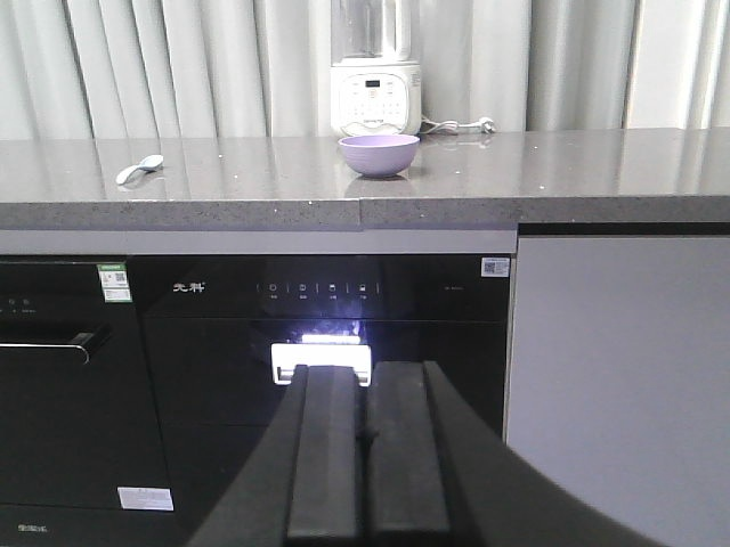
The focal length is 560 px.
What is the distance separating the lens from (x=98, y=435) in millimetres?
1018

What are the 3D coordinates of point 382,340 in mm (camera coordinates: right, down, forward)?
(27, 136, 907)

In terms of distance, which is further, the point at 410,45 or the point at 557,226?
the point at 410,45

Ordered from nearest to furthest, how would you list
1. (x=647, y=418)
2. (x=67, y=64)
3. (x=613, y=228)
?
(x=613, y=228), (x=647, y=418), (x=67, y=64)

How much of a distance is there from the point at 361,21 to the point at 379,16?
4.9 centimetres

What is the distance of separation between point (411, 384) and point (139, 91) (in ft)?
5.025

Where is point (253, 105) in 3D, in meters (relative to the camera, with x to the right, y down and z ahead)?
(-0.284, -0.382, 1.434)

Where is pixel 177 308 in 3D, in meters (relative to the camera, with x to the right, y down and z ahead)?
(-0.307, 0.086, 0.923)

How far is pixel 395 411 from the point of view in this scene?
0.096 meters

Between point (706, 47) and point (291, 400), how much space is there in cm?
150.1

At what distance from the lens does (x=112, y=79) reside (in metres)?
1.446

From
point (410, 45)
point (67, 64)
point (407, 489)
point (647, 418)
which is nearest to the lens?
point (407, 489)

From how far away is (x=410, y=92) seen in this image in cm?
121.9

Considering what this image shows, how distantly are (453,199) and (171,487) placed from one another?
743mm

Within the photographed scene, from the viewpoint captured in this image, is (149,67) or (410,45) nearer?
(410,45)

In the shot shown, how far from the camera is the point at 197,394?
0.978m

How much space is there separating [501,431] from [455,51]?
0.880 m

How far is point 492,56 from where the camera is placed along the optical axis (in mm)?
1350

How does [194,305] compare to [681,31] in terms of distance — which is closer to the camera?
[194,305]

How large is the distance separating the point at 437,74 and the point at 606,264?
73.0 cm

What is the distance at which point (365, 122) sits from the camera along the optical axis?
123.0cm

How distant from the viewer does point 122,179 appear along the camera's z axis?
95.3 cm

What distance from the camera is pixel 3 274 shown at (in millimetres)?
915
